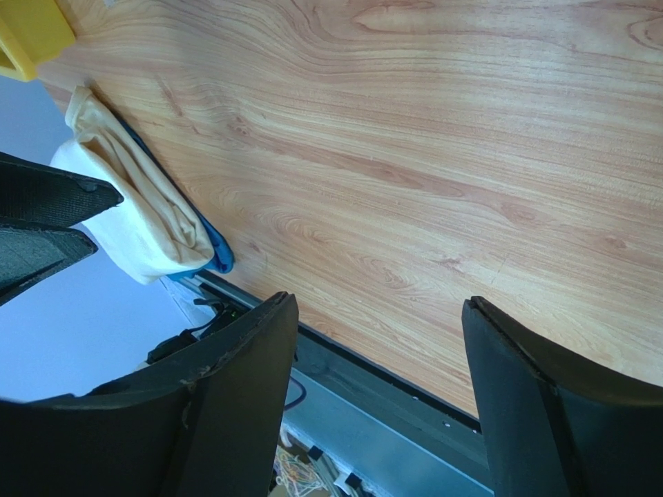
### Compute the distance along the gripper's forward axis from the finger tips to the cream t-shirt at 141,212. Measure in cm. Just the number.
24.9

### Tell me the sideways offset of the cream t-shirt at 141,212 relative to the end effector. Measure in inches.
left 10.1

